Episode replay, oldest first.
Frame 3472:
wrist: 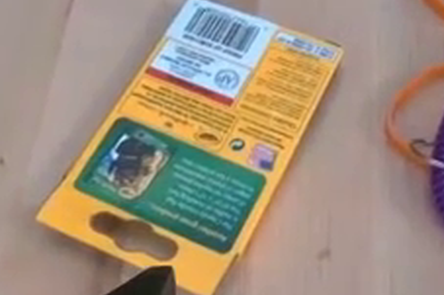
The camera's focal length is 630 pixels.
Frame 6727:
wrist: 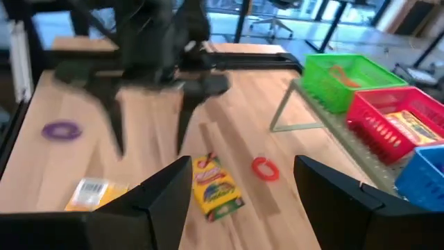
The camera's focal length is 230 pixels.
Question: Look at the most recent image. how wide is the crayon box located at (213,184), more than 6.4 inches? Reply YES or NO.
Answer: NO

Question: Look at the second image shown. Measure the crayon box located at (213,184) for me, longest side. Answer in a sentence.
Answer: The object referred to as the crayon box located at (213,184) is roughly 4.4 inches long.

